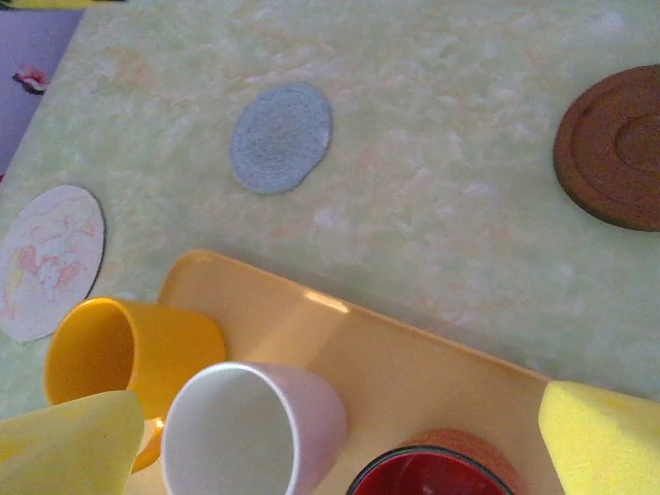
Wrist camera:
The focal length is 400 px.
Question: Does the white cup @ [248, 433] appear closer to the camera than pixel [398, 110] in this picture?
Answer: Yes

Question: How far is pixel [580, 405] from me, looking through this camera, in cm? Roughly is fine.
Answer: Approximately 8 cm

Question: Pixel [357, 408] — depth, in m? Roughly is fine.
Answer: Approximately 0.28 m

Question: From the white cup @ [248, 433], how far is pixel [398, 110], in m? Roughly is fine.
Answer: Approximately 0.27 m

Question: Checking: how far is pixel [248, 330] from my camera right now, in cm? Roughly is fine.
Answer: Approximately 32 cm

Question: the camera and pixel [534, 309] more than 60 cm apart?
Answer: No

